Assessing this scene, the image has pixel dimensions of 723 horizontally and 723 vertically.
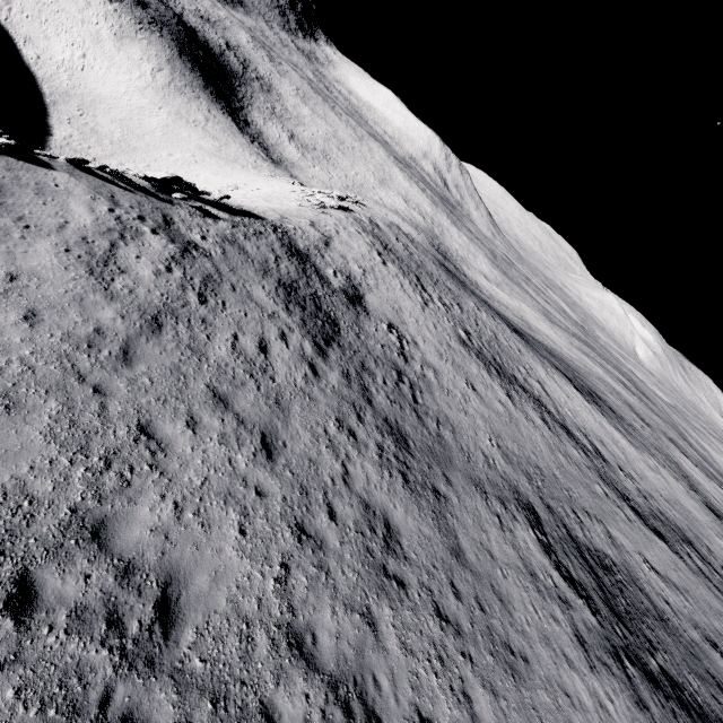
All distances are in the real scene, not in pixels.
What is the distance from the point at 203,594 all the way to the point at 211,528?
1.18 meters

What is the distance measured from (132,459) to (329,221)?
25.1m

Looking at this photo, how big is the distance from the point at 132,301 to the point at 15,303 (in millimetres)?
2521

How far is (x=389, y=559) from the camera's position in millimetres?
9281

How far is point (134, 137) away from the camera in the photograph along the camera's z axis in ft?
183

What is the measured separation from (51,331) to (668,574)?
28465 mm

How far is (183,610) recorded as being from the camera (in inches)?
237

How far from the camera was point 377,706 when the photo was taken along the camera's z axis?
22.0ft

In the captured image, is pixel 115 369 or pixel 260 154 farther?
pixel 260 154

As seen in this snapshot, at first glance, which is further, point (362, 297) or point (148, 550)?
point (362, 297)

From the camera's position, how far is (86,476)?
655 centimetres

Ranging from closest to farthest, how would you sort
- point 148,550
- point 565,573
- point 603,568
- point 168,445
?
point 148,550 → point 168,445 → point 565,573 → point 603,568

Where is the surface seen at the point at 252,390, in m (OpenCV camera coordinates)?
(-3.20, 0.85, 10.62)

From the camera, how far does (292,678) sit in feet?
20.4

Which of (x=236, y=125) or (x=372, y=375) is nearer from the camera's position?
(x=372, y=375)

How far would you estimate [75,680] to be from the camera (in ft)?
15.7

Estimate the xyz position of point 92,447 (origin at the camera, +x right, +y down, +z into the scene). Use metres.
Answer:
(-5.17, 1.66, 6.94)

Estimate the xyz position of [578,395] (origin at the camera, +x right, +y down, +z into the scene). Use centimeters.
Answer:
(2384, 378, 3962)

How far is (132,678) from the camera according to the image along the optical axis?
511 cm

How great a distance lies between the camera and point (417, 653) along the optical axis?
7.88 metres

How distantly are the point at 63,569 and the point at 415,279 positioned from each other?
28.9 m

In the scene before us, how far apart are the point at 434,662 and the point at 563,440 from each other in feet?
70.6

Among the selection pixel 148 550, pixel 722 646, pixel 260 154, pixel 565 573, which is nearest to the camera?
pixel 148 550
